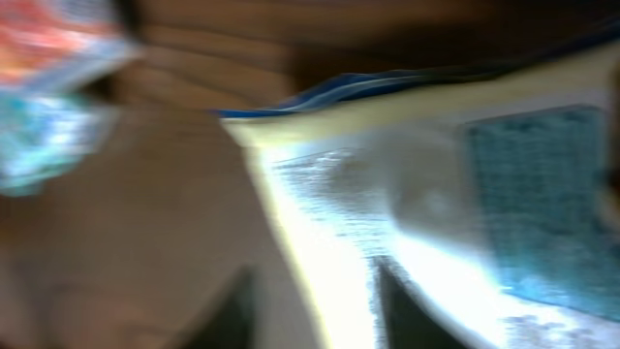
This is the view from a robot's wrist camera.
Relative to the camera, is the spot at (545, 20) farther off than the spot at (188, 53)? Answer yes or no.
no

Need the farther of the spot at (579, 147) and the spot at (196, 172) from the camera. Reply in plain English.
That would be the spot at (196, 172).

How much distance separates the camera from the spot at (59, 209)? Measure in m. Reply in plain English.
Depth: 0.279 meters.

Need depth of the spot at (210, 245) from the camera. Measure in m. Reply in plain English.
Around 0.209 meters.

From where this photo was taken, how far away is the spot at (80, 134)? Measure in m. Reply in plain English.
Approximately 0.210 meters.

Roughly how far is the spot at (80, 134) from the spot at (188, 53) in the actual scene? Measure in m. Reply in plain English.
It's about 0.101 meters.

